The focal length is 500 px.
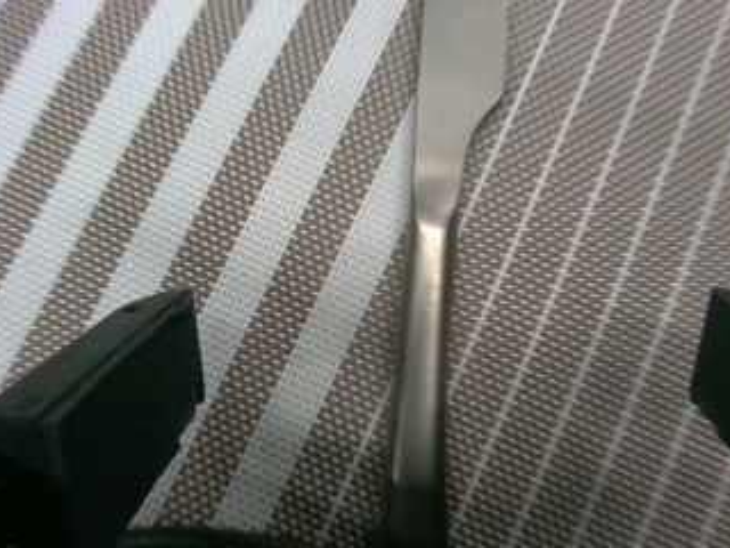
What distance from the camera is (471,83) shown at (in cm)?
11.6

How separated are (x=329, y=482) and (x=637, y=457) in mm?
68

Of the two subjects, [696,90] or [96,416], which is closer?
[96,416]

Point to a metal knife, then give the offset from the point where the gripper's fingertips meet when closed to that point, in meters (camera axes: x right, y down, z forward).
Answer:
[434, 263], offset (-0.001, -0.009, -0.002)

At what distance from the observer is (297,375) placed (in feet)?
0.368

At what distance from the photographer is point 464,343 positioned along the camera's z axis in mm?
110

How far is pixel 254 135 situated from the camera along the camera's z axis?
0.118 metres

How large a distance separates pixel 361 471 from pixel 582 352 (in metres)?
0.056

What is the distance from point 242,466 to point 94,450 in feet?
0.169

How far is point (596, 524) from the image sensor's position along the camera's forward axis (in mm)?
105

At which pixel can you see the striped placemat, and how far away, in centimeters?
(258, 206), 11.7 centimeters

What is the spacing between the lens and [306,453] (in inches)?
4.34

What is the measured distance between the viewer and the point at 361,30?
4.71 inches

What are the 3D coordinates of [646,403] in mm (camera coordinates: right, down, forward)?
(63, 29, 107)

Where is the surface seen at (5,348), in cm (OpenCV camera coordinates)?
(-8.1, 1.7, 11.7)

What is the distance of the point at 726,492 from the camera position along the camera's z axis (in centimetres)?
10.4

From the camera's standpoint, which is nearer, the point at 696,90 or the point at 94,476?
the point at 94,476

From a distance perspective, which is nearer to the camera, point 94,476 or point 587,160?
point 94,476
